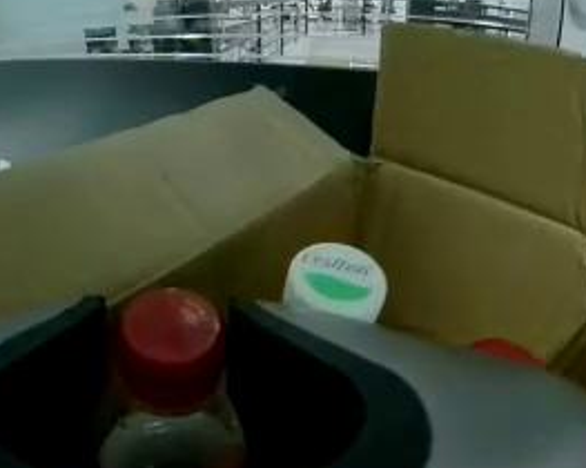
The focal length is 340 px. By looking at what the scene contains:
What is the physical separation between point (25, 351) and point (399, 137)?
0.219 meters

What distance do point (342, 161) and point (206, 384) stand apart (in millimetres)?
172

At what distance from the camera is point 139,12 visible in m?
0.340

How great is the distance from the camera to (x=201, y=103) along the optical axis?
32.2cm

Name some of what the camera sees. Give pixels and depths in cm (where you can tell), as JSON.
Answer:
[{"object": "white-and-green cap", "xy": [333, 281], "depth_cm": 11.7}, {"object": "red-capped clear bottle", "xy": [165, 411]}]

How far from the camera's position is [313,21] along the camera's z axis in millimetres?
318

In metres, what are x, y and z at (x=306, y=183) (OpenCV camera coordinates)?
(0.009, -0.029, 0.208)

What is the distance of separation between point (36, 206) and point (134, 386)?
0.095m

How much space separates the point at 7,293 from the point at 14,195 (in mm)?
51

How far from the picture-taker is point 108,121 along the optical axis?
359 millimetres

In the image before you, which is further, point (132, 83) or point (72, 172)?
point (132, 83)

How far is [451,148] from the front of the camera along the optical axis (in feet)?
0.669

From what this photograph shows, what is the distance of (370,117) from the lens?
296 millimetres

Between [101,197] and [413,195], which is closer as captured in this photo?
[101,197]

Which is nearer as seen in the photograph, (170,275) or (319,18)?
(170,275)

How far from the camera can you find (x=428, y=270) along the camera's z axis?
250 mm

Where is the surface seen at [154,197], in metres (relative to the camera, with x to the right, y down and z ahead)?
(-0.067, -0.016, 0.157)

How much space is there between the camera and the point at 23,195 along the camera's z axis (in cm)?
12.3
